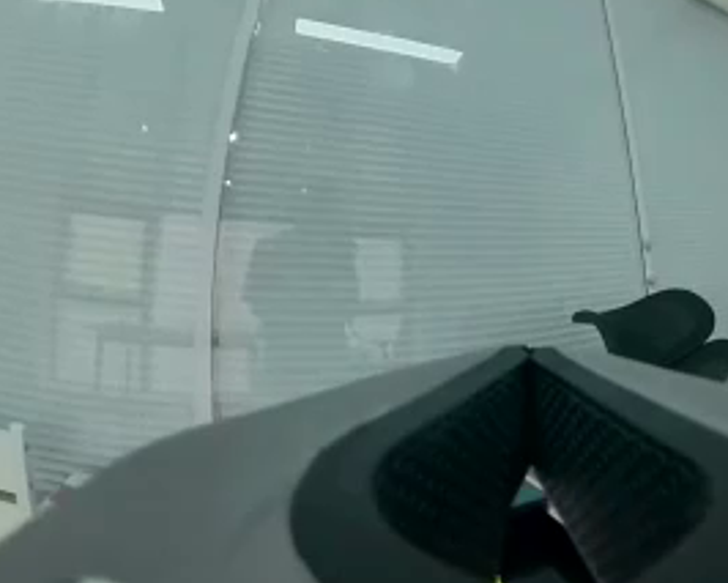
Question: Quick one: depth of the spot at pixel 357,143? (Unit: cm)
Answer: 83.8 centimeters.

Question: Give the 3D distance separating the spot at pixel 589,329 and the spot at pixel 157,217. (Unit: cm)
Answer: 95.5 centimeters.

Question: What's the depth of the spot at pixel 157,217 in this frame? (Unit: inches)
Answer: 30.6 inches.

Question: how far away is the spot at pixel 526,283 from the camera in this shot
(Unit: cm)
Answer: 90.7 centimeters.

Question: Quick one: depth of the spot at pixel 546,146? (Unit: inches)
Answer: 36.1 inches.

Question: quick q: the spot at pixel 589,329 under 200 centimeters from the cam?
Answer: Yes.

